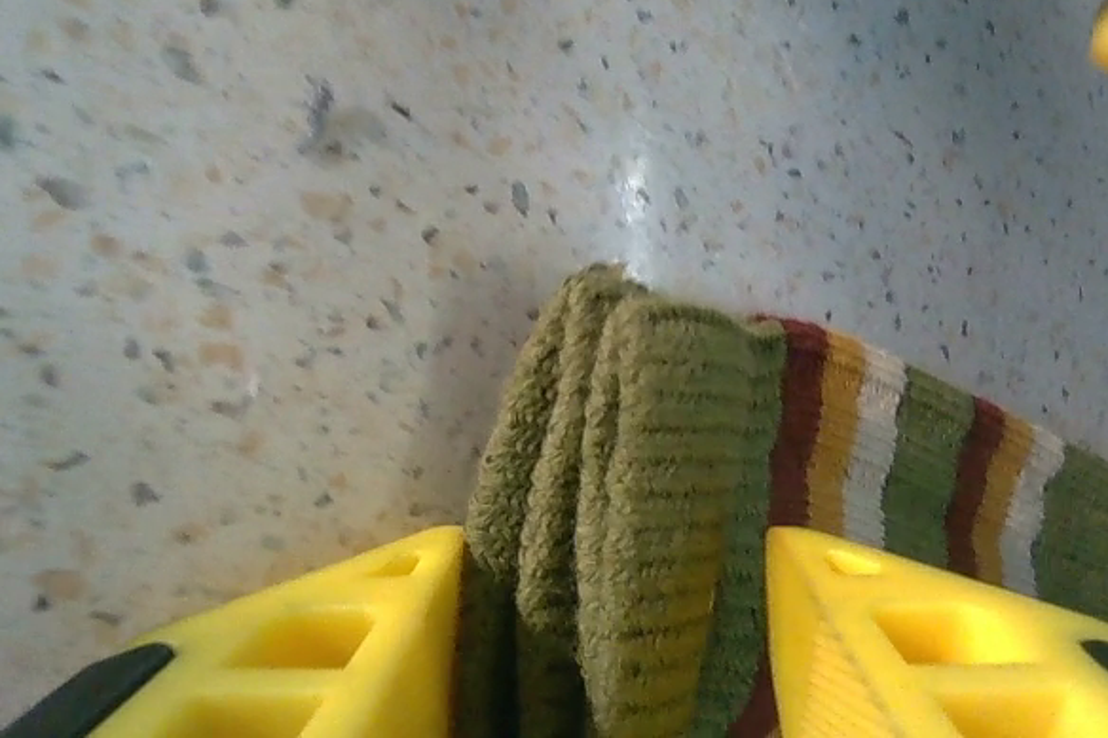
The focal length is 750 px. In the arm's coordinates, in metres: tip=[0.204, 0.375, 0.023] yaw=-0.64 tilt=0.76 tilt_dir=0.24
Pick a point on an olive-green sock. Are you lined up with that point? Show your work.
Olive-green sock: at (664, 416)
Where the gripper would land if lowered vertically: (621, 566)
Gap right in the image ≈ 0.000 m
Gap up in the image ≈ 0.019 m
Image right, in the arm's axes = (cos(yaw), sin(yaw)) = (cos(-0.64), sin(-0.64)) = (0.802, -0.597)
Image up, in the arm's axes = (-sin(yaw), cos(yaw)) = (0.597, 0.802)
Move = gap right × image right + gap up × image up = 0.000 × (0.802, -0.597) + 0.019 × (0.597, 0.802) = (0.011, 0.015) m
Target = tip + move = (0.204, 0.375) + (0.011, 0.015) = (0.215, 0.390) m
Length of the move = √(0.011² + 0.015²) = 0.019 m
Lined up (within 0.02 m)? 0.019 < 0.02, so yes
